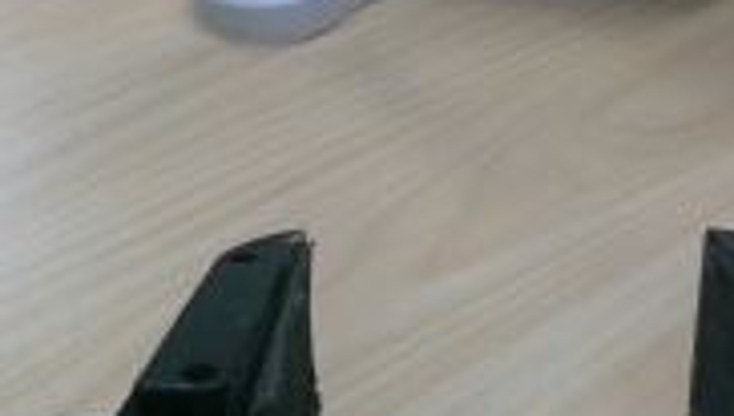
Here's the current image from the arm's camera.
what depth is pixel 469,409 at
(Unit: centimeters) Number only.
20.2
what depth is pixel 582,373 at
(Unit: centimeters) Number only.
20.8
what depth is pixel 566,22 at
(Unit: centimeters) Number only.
32.5
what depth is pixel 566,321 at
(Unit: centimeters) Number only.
22.0
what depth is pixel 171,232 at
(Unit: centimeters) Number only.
24.7
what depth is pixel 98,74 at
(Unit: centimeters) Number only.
30.4
